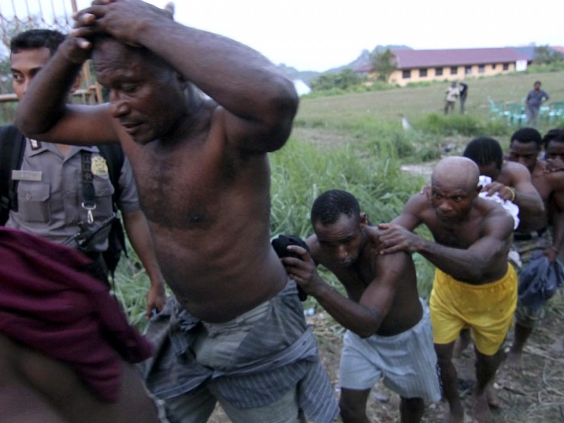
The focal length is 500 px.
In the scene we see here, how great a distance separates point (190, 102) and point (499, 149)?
2470 millimetres

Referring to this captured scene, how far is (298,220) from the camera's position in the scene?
4.91 meters

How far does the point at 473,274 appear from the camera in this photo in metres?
2.50

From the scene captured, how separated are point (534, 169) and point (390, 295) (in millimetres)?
2169

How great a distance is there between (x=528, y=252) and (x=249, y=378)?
2573mm

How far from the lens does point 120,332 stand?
107 cm

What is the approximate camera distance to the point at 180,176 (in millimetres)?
1531

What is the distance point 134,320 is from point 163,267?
6.93ft

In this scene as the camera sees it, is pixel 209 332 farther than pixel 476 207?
No

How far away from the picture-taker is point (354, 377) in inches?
93.3

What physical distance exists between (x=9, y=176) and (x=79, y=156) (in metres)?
0.31

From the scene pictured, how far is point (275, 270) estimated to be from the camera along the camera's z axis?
68.7 inches

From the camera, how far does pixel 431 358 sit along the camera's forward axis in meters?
2.45

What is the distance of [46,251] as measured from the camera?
92 cm

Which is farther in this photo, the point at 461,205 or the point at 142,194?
the point at 461,205

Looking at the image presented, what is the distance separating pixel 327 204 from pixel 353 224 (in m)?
0.14

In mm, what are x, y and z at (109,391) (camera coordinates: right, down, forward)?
(-338, 354, 961)

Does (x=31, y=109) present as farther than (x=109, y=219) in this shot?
No

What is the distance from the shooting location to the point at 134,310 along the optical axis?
12.0ft

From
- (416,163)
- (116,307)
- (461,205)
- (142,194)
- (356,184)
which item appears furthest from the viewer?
(416,163)

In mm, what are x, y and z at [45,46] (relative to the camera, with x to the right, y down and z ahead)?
(-1057, -737, 2219)

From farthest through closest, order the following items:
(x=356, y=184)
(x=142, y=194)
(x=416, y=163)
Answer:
(x=416, y=163) → (x=356, y=184) → (x=142, y=194)

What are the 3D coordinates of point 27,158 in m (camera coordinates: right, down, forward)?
(-1.16, -0.24, 2.24)
